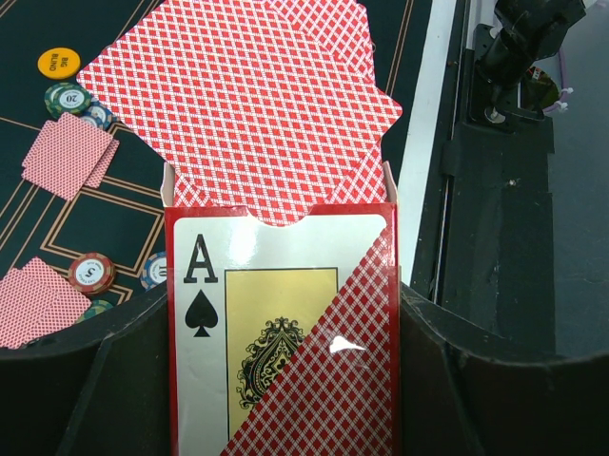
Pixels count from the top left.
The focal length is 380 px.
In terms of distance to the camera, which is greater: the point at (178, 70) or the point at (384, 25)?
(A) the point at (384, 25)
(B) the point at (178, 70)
(A)

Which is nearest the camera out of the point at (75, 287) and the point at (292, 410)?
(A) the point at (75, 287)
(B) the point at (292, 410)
(B)

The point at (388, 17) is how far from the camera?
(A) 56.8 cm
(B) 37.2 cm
(A)

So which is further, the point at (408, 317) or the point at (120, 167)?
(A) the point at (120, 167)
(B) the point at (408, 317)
(A)

